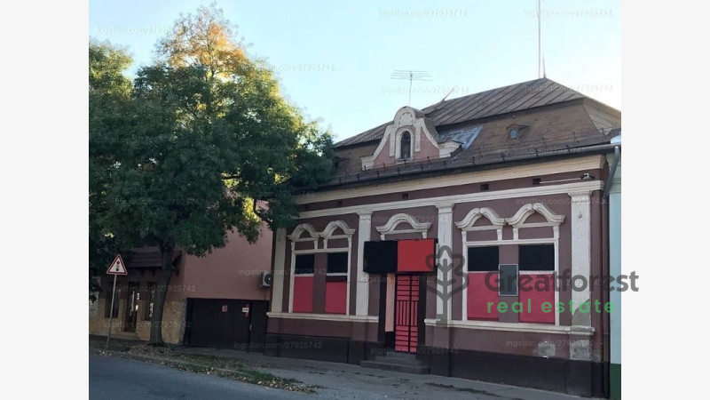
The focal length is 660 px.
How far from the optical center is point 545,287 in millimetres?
15180

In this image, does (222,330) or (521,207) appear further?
(222,330)

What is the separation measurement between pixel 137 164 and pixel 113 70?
7594mm

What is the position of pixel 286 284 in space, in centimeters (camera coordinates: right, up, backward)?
(-224, -276, -2158)

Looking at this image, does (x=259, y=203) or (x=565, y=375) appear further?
(x=259, y=203)

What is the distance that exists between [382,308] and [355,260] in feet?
5.86

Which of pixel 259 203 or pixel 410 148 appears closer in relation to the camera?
pixel 410 148

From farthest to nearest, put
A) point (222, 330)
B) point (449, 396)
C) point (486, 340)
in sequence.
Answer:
1. point (222, 330)
2. point (486, 340)
3. point (449, 396)

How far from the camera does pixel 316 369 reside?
17734mm

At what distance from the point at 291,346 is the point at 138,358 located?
482 cm

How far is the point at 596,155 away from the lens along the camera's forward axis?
14.4m

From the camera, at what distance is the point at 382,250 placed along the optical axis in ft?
61.4

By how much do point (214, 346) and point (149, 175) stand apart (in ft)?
28.5

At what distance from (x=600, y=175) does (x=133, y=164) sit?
12.2m

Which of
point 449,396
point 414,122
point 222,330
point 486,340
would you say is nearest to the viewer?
point 449,396

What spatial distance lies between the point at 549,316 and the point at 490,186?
3473 millimetres

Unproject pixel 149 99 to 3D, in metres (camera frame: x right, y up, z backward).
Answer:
(-5.92, 2.90, -19.08)

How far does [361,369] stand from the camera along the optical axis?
17.9 metres

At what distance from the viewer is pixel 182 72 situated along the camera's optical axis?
20.0 metres

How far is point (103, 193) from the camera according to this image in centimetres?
1884

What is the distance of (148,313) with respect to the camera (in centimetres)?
2655

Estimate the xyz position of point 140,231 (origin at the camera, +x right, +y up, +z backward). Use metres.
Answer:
(-5.91, -0.87, -18.23)

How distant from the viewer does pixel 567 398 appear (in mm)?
13672
